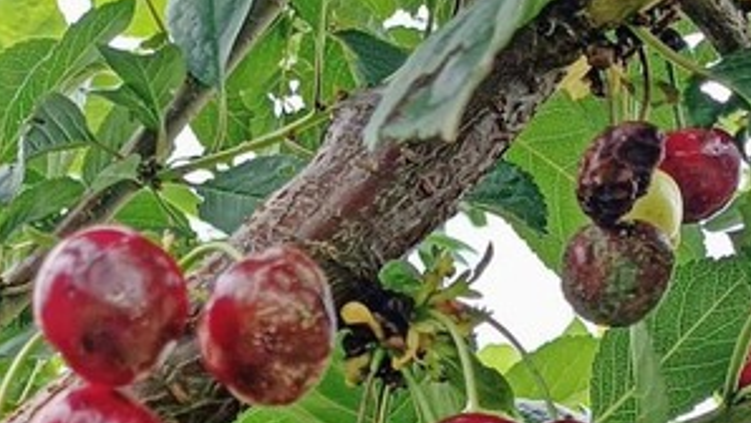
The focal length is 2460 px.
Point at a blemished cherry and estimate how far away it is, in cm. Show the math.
Position in the image: (109, 303)
Endpoints: (76, 235), (144, 373)
Size in pixels = √((144 - 76)² + (373 - 235)²) = 154 px
Actual size ≈ 2.2 cm
Depth = focal length · actual size / size in pixels = 2460 · 2.2 / 154 = 35.1 cm
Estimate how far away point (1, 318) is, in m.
0.472
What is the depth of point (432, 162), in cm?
37.0
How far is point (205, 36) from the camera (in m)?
0.451
